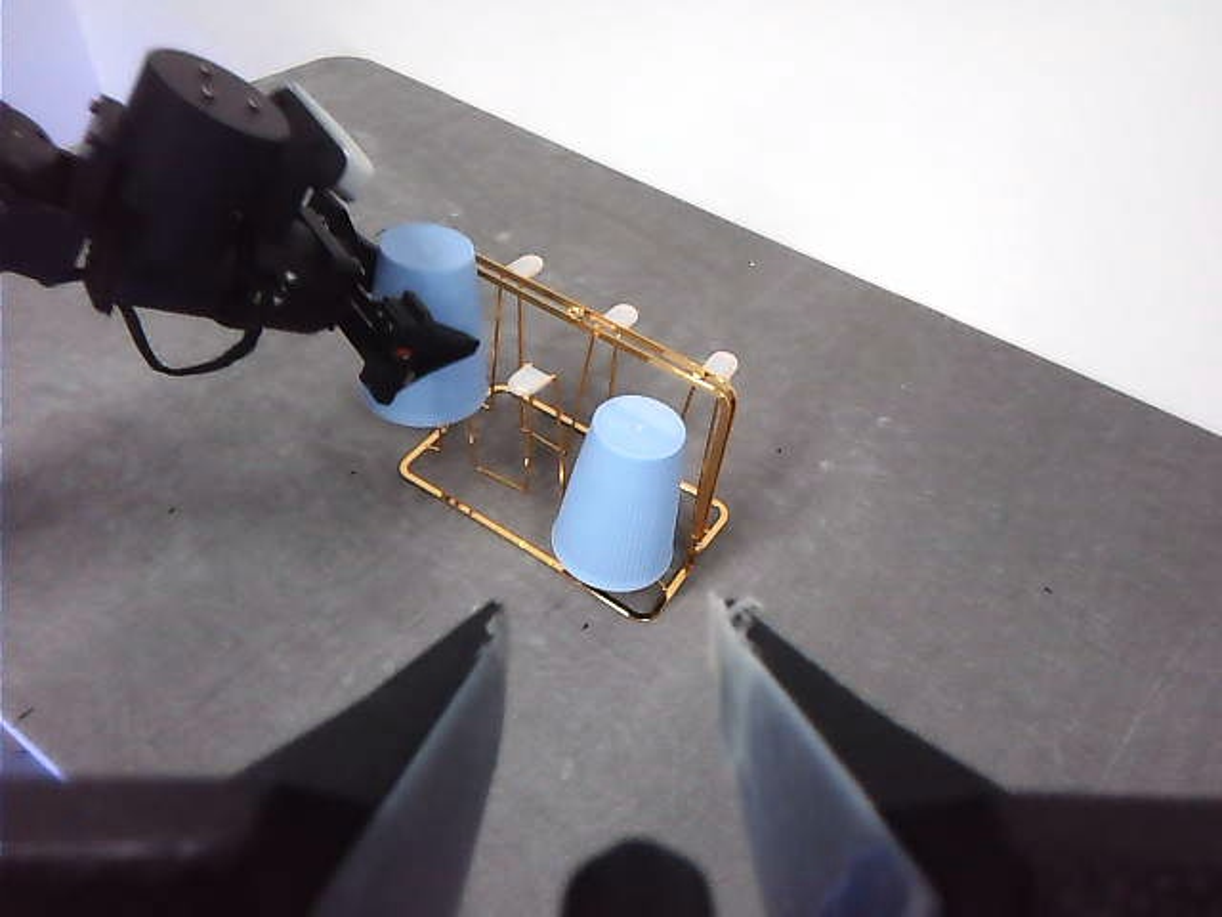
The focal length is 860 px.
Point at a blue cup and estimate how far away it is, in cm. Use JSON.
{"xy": [613, 533], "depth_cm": 51.7}
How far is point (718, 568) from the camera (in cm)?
61.9
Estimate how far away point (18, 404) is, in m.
0.642
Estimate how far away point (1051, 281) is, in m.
0.792
